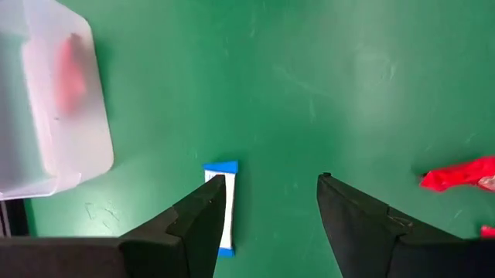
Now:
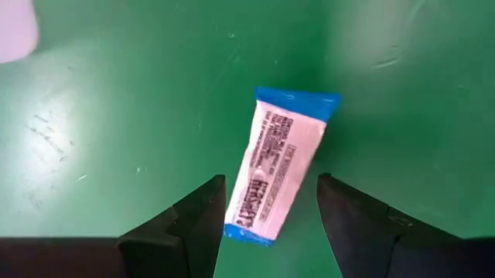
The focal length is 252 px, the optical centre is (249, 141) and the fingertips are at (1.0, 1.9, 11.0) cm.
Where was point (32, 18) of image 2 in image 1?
[110, 144]
